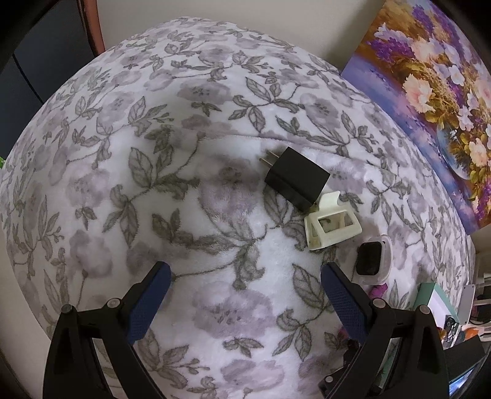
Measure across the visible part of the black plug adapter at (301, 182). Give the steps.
Actual span ~ 5.1 cm
Edge pixels: (273, 162), (319, 195)
Span in the image = sqrt((319 - 273)**2 + (195 - 162)**2) = 57 px
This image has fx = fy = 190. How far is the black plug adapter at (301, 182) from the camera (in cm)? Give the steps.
Depth = focal length * actual span / span in the image = 190 * 5.1 / 57 = 17.0 cm
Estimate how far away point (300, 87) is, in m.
0.24
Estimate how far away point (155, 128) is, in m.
0.18
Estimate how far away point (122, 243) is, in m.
0.15
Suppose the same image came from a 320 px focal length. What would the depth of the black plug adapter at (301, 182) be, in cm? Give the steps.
Depth = focal length * actual span / span in the image = 320 * 5.1 / 57 = 28.6 cm
